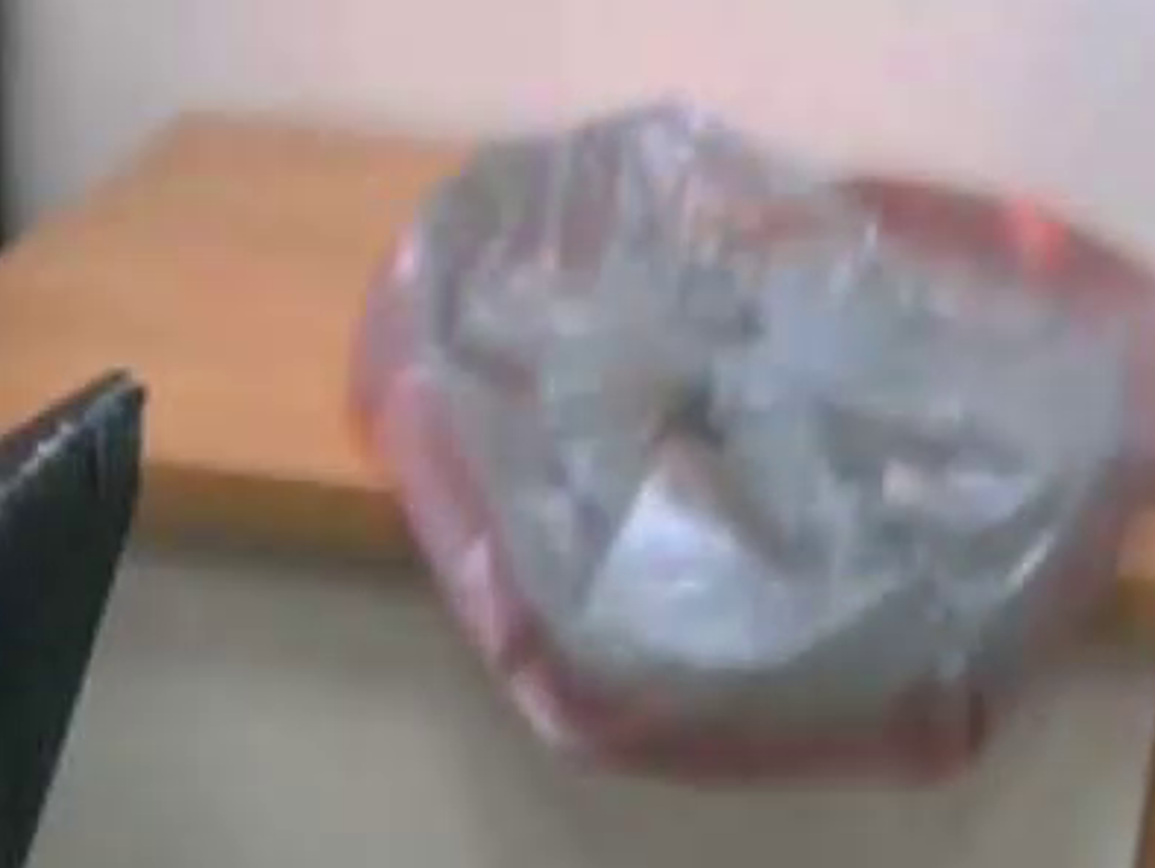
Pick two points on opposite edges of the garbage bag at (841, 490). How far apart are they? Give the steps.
Physical size: about 20.4 cm
Edges: (355, 355), (1114, 566)
Size in pixels = sqrt((1114 - 355)^2 + (566 - 355)^2) = 788 px
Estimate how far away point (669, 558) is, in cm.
31.9
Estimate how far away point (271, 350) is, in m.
0.45
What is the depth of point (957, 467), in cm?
31.9
